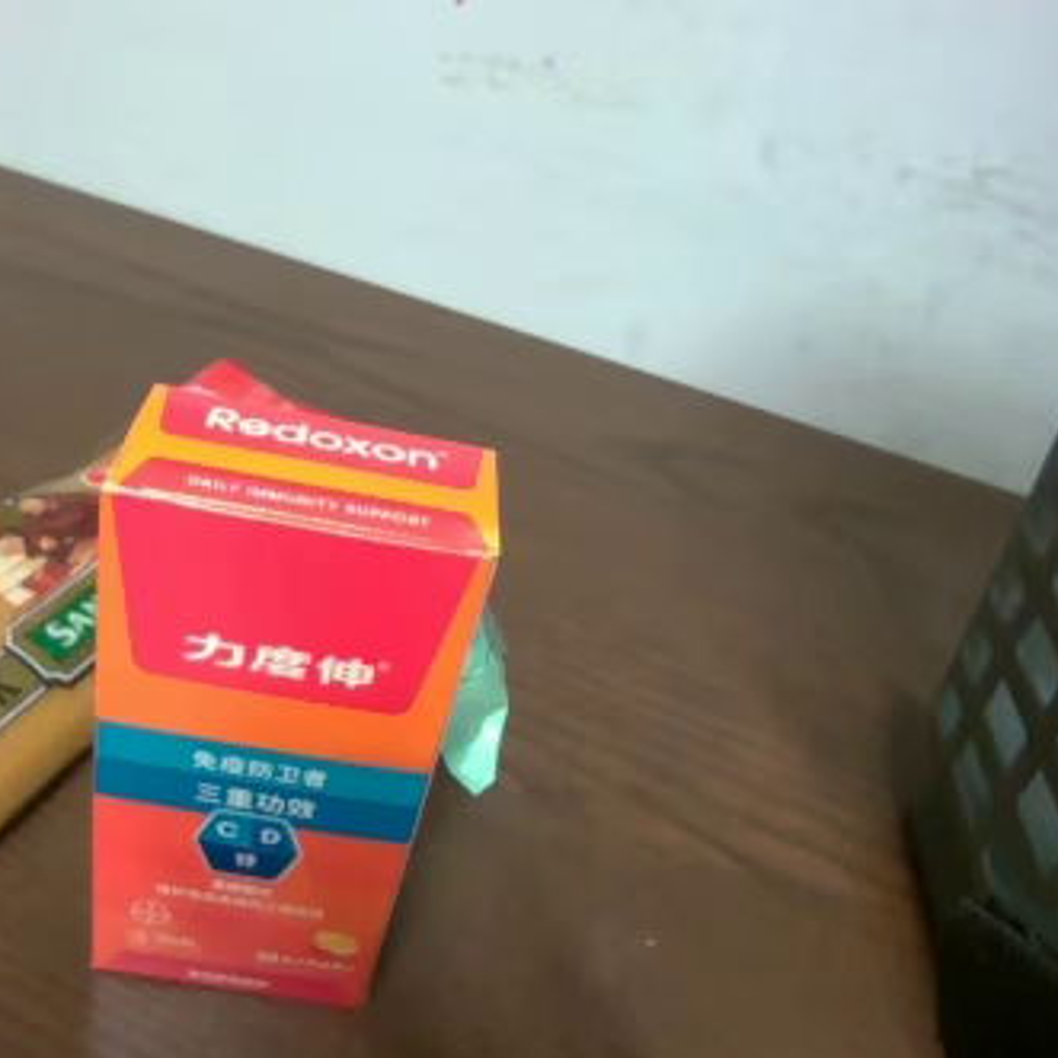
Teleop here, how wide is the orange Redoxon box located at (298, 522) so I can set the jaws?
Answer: 6.6 centimeters
